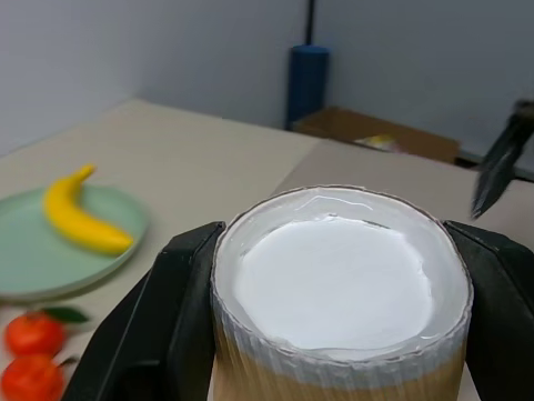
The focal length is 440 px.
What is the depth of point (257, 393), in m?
0.075
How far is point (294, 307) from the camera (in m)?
0.080
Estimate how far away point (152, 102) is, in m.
0.918
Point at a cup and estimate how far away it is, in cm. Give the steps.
Location: (338, 319)
Opposite edges: (215, 329), (467, 329)
Size in the image = 467 - 215 = 252 px
Physical size ≈ 4.5 cm
Depth = focal length × physical size / size in the image = 440 × 4.5 / 252 = 7.9 cm
